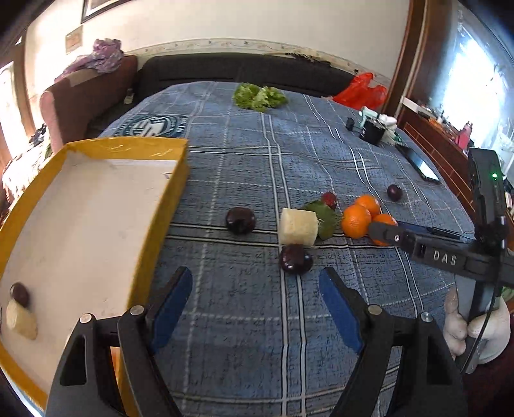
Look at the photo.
### Looking at the dark purple fruit near (240, 219), how wide is it?
~27 millimeters

### In three-dimensional space, how far apart are the yellow-rimmed tray near (95, 267) and the dark purple fruit near (240, 219)?
~150 millimeters

### The pale peeled fruit near (297, 225) vs the blue plaid cloth, which is nearer the lens?
the blue plaid cloth

### Guess how far the yellow-rimmed tray is from the lens.
~135 millimeters

